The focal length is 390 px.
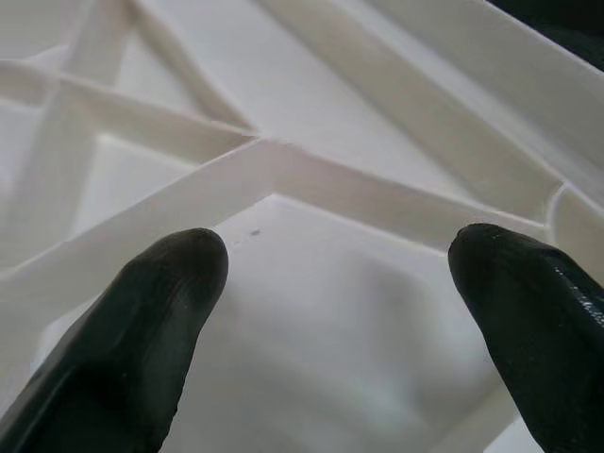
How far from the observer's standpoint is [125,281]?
0.067m

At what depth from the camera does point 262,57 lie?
0.630 ft

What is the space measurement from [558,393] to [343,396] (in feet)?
0.221

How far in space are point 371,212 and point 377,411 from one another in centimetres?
6.7

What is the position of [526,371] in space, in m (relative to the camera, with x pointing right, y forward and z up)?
(0.041, 0.071, -0.027)

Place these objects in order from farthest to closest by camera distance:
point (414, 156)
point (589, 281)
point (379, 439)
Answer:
point (414, 156), point (379, 439), point (589, 281)

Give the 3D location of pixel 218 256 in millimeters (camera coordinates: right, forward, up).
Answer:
(-21, 92, -8)

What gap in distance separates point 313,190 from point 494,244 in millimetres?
75

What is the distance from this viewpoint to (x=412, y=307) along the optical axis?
0.422 feet

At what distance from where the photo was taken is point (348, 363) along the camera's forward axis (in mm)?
122

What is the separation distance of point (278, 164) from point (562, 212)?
10.1 cm

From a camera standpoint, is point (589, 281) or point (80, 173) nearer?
point (589, 281)

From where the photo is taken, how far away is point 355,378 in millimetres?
120

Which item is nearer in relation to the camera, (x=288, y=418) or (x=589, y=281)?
(x=589, y=281)

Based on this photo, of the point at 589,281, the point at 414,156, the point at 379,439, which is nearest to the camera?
the point at 589,281

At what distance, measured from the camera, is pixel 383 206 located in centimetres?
14.2

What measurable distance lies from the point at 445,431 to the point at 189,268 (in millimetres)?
90

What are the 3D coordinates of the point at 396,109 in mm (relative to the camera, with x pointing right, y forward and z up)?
(40, 169, 51)

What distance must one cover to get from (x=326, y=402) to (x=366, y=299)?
3.5 cm

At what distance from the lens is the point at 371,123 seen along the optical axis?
16.7 cm

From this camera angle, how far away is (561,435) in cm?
6.2

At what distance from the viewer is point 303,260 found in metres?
0.139

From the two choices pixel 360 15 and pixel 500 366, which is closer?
pixel 500 366
